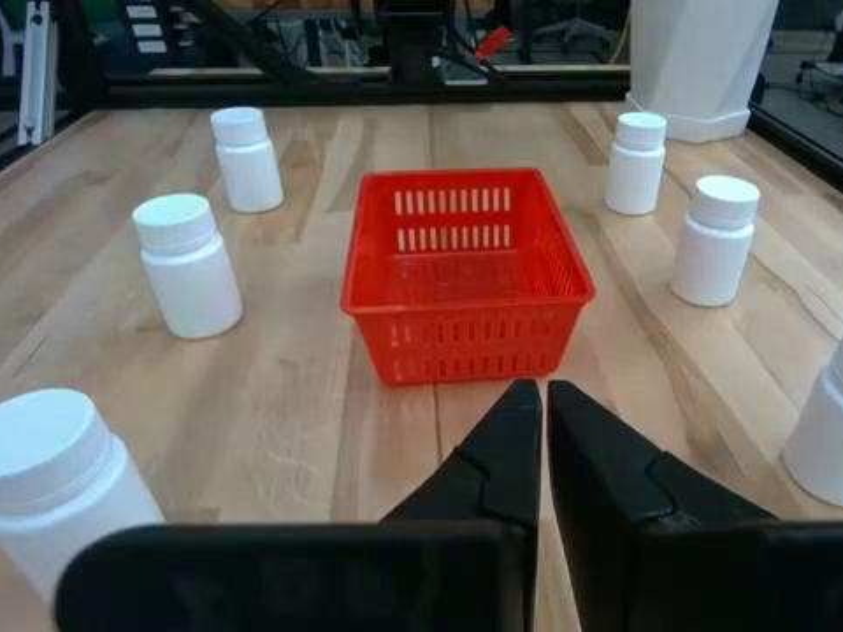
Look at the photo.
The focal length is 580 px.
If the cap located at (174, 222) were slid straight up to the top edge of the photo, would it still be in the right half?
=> no
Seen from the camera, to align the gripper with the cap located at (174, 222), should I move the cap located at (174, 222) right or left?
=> right
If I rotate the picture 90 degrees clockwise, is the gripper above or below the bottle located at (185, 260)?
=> below
